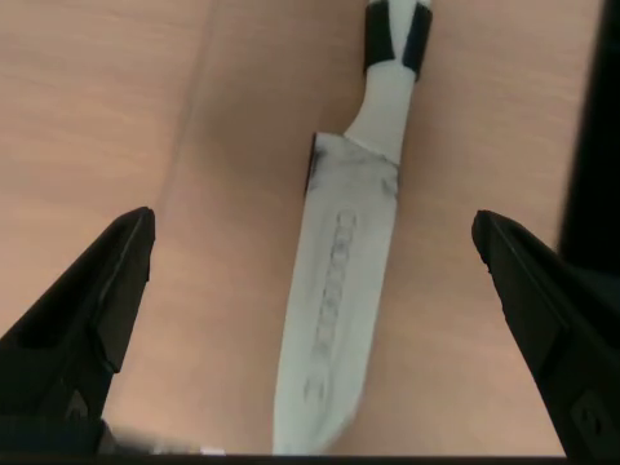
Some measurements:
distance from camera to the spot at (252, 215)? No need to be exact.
approximately 20 cm
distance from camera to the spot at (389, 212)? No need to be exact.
approximately 20 cm
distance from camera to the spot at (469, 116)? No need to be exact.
approximately 21 cm
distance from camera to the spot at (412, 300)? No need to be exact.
approximately 20 cm
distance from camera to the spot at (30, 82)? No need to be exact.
approximately 20 cm
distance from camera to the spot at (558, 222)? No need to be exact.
approximately 21 cm
